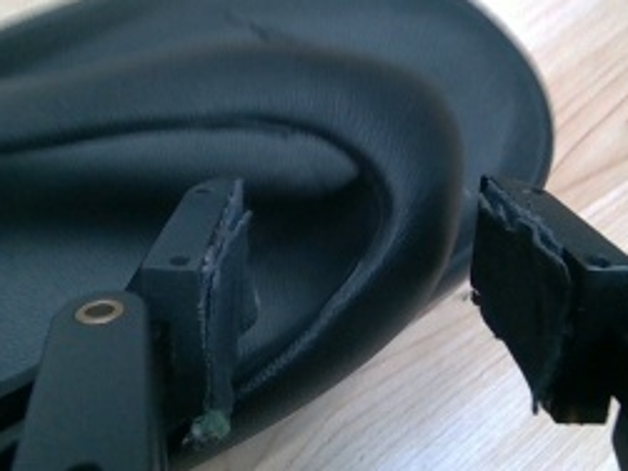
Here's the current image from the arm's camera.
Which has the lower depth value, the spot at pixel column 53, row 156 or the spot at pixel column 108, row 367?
the spot at pixel column 108, row 367
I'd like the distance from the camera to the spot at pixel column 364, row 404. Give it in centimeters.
15.2 centimetres
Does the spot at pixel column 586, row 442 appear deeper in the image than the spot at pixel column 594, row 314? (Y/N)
Y
